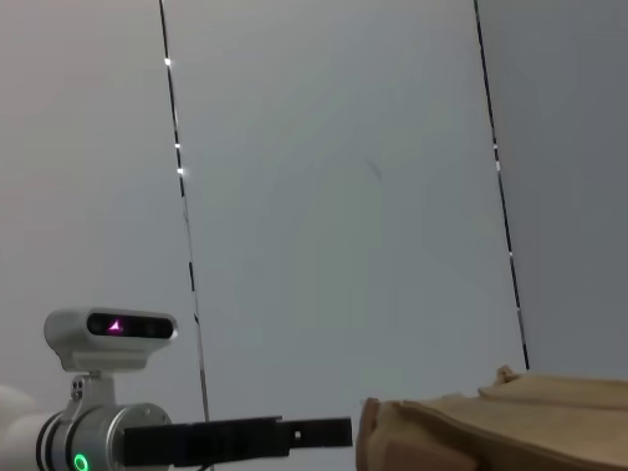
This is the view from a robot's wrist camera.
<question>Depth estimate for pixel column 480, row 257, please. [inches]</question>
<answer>around 37.4 in</answer>
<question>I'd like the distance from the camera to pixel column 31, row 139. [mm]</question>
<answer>around 847 mm</answer>
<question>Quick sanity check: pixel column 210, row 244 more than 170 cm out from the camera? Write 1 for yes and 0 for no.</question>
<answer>0</answer>
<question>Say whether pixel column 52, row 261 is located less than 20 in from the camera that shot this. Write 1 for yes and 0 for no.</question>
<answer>0</answer>
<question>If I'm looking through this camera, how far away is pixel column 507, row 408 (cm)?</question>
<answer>around 33.0 cm</answer>
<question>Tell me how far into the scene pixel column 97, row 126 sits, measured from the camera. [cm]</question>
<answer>around 86.4 cm</answer>
